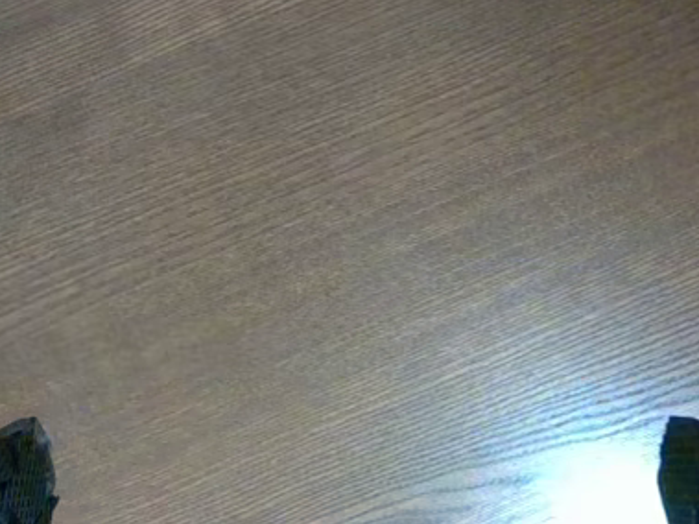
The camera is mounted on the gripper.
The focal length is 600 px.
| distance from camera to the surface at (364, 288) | 0.307 metres |
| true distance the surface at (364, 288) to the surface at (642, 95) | 0.182 metres |
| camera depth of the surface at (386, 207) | 0.308 metres |
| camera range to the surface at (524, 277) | 0.312 metres |
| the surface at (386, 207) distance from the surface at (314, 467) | 0.136 metres |
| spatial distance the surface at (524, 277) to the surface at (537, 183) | 0.050 metres |
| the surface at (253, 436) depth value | 0.303 metres |
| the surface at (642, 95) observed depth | 0.317 metres |
